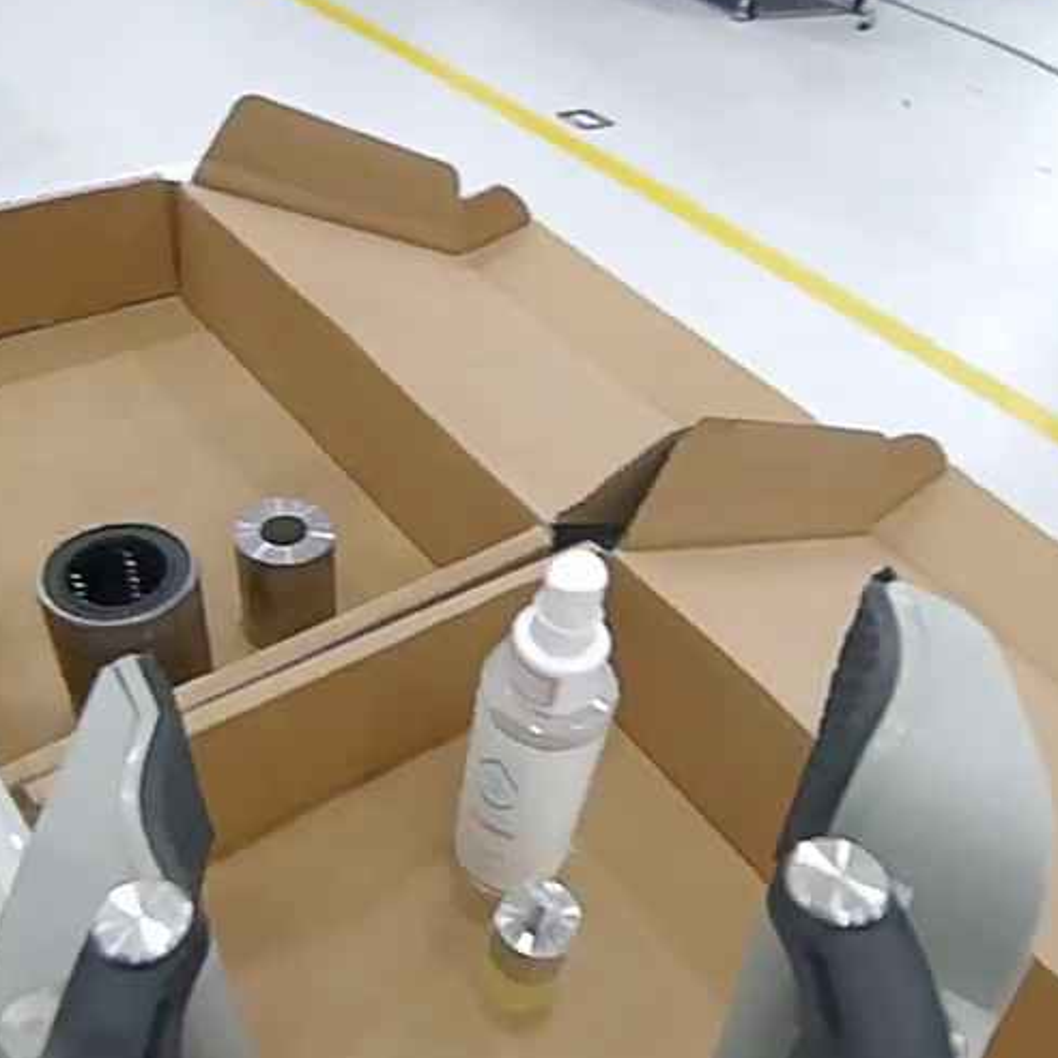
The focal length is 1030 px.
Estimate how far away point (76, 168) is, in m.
1.855
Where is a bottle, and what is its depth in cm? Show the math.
Position in the image: (545, 697)
Edges: (476, 707), (607, 733)
Span in pixels = √((607 - 476)² + (733 - 707)²) = 134 px
True span ≈ 3.8 cm
Distance = focal length · true span / span in pixels = 1030 · 3.8 / 134 = 29.2 cm
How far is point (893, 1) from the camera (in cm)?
388.3
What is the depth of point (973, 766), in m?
0.097
